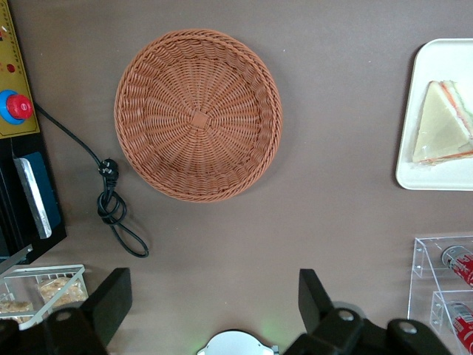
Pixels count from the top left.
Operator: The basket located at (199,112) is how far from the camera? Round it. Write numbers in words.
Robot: fifty-three centimetres
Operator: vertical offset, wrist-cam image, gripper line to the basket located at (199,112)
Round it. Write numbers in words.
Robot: up: twelve centimetres
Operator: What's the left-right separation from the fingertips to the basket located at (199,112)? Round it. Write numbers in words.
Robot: left: six centimetres
